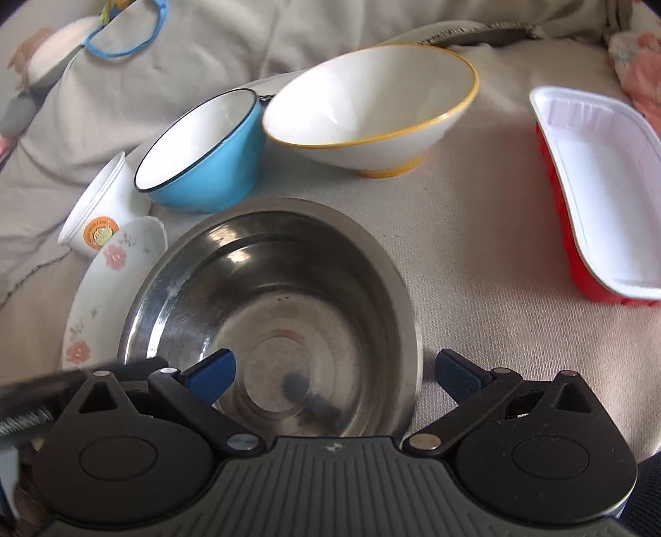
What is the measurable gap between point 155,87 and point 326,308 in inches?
19.81

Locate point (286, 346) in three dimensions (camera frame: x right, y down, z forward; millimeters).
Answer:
(-25, 35, 157)

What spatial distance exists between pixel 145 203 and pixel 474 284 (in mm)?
374

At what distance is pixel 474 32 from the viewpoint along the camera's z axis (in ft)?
0.92

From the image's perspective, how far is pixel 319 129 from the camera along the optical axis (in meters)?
0.23

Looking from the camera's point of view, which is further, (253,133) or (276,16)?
(276,16)

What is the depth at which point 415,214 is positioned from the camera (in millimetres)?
198

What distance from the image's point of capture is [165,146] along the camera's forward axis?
0.28m

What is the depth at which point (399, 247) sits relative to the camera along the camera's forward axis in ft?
0.63

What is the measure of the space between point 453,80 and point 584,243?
14.2cm

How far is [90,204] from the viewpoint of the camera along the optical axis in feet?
0.82

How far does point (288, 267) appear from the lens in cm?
15.4

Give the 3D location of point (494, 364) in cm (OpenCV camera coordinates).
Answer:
(8.3, 4.4, 14.0)

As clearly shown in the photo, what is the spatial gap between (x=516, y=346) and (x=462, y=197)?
105mm

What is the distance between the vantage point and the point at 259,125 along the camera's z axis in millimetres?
227

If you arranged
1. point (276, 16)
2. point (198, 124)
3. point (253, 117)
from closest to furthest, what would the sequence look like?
point (253, 117) < point (198, 124) < point (276, 16)

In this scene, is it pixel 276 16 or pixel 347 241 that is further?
pixel 276 16
